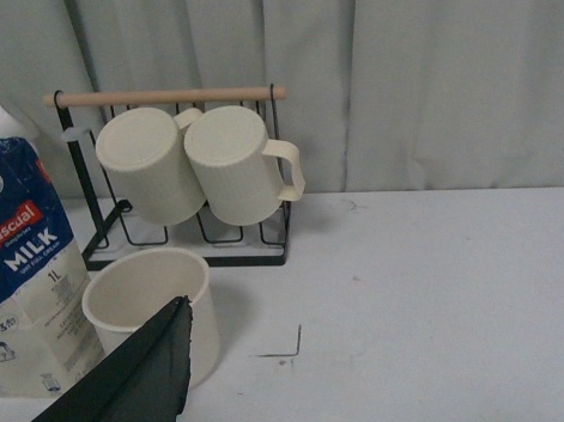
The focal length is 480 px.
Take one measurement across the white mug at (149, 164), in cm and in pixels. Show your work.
Physical span ≈ 11.8 cm
Edges: (147, 107), (153, 223)
Span in the image = sqrt((153 - 147)^2 + (223 - 107)^2) = 116 px
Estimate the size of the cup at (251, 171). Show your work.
Physical span ≈ 11.6 cm
Edges: (222, 107), (270, 214)
Span in the image = sqrt((270 - 222)^2 + (214 - 107)^2) = 117 px
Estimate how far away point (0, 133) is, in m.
0.49
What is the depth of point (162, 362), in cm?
8.4
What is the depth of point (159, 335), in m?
0.08
